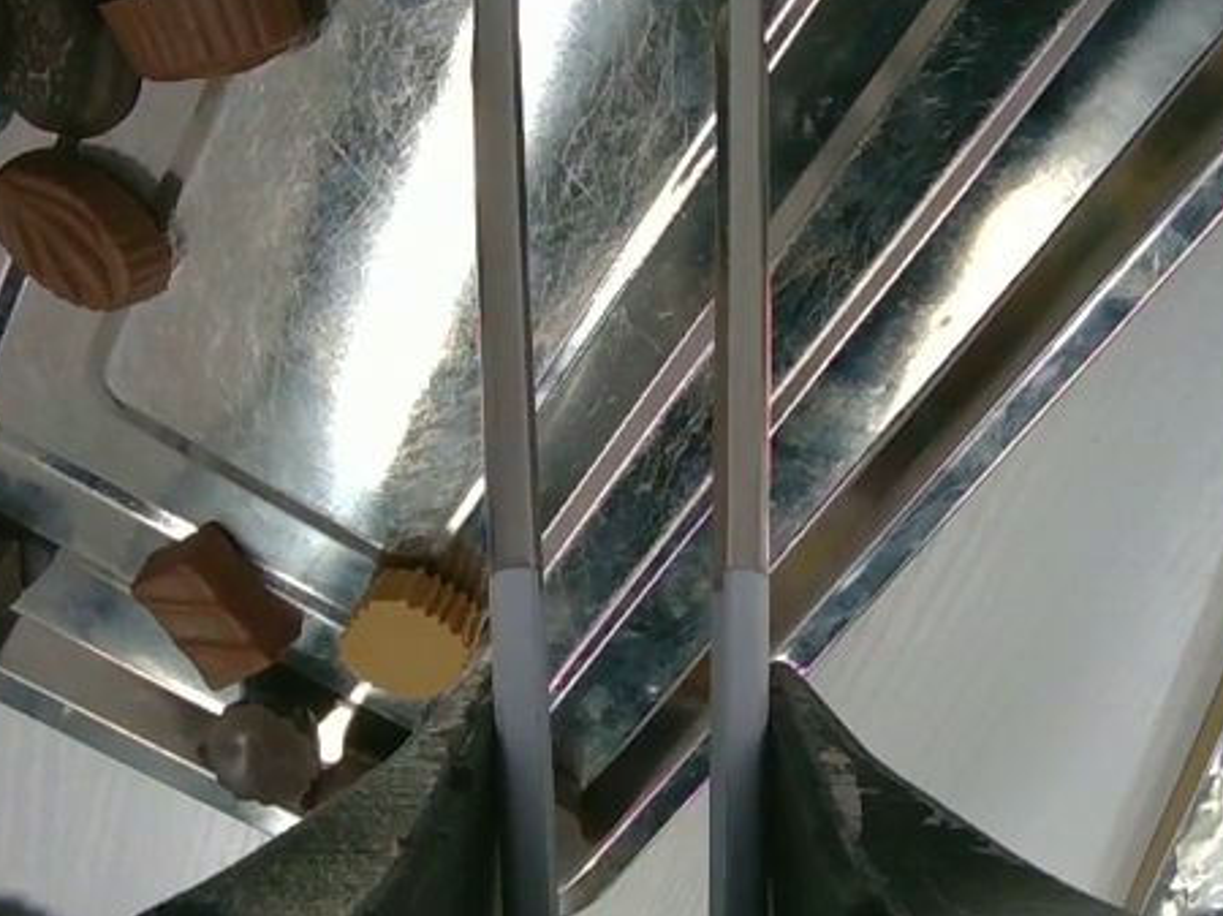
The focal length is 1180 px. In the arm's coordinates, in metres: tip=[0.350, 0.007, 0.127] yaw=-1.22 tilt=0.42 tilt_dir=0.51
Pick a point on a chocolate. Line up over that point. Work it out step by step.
Chocolate: pixel (77, 229)
Spot straight below the gripper: (678, 379)
Error right in the picture ≈ -0.115 m
Error up in the picture ≈ 0.035 m
Picture right, in the arm's axes = (cos(yaw), sin(yaw)) = (cos(-1.22), sin(-1.22)) = (0.344, -0.939)
Picture up, in the arm's axes = (-sin(yaw), cos(yaw)) = (0.939, 0.344)
Move = error right * picture right + error up * picture up = -0.115 * (0.344, -0.939) + 0.035 * (0.939, 0.344) = (-0.007, 0.120) m
Goal = tip + move = (0.350, 0.007) + (-0.007, 0.120) = (0.343, 0.127) m
Distance to move = sqrt((-0.007)^2 + 0.120^2) = 0.120 m
Lined up before moving (within 0.02 m)? 0.120 >= 0.02, so no
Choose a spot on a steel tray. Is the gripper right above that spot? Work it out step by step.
Steel tray: pixel (1061, 42)
Spot straight below the gripper: (678, 379)
Error right in the picture ≈ 0.071 m
Error up in the picture ≈ 0.068 m
Picture right, in the arm's axes = (cos(yaw), sin(yaw)) = (cos(-1.22), sin(-1.22)) = (0.344, -0.939)
Picture up, in the arm's axes = (-sin(yaw), cos(yaw)) = (0.939, 0.344)
Move = error right * picture right + error up * picture up = 0.071 * (0.344, -0.939) + 0.068 * (0.939, 0.344) = (0.088, -0.043) m
Goal = tip + move = (0.350, 0.007) + (0.088, -0.043) = (0.438, -0.036) m
Distance to move = sqrt(0.088^2 + (-0.043)^2) = 0.098 m
Lined up (within 0.02 m)? 0.098 >= 0.02, so no
